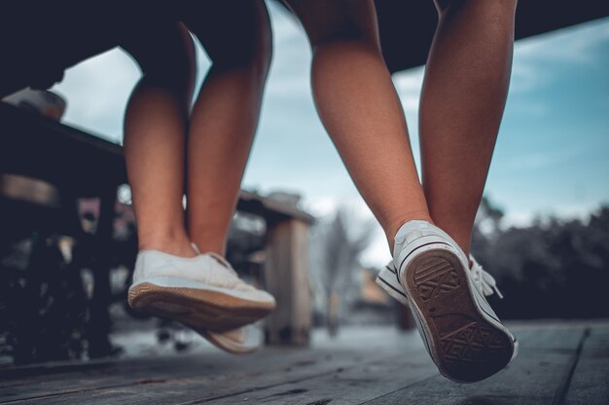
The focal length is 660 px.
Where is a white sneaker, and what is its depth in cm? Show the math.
Position in the image: (447, 303)
Opposite edges: (401, 227), (490, 375)
Span in pixels = √((490 − 401)² + (375 − 227)²) = 173 px
Real span ≈ 24.0 cm
Distance from the camera = focal length × real span ÷ span in pixels = 660 × 24.0 ÷ 173 = 91.6 cm
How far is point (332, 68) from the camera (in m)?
1.06
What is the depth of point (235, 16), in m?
1.20
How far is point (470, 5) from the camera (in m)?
1.02
